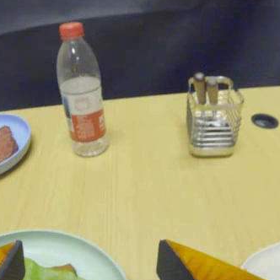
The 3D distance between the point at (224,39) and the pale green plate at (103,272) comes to 71.7 cm.
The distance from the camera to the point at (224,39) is 70.1 cm.
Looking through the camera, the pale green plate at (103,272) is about 24.9 cm away.
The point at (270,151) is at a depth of 43.9 cm.
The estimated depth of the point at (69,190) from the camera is 38.1 cm.
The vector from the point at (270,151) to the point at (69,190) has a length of 34.2 cm.
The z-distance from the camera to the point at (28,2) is 57.6 cm.
